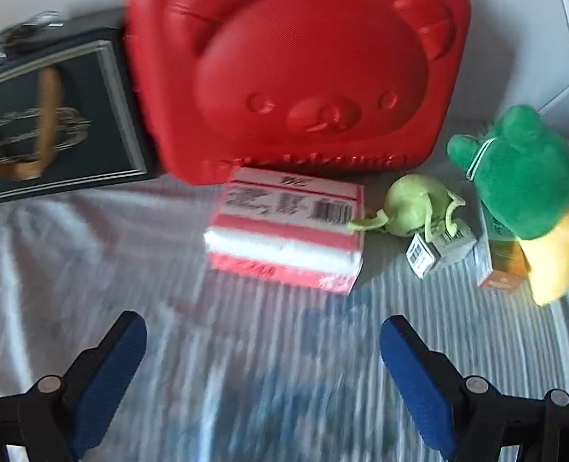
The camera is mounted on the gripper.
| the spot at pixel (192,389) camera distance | 0.198 m. |
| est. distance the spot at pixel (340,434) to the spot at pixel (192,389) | 0.103 m. |
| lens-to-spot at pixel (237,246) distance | 0.225 m. |
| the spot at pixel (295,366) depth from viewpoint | 0.213 m. |
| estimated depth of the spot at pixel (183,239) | 0.277 m. |
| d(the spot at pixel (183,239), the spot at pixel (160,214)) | 0.040 m. |
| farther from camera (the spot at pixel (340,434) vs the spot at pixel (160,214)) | The spot at pixel (160,214). |
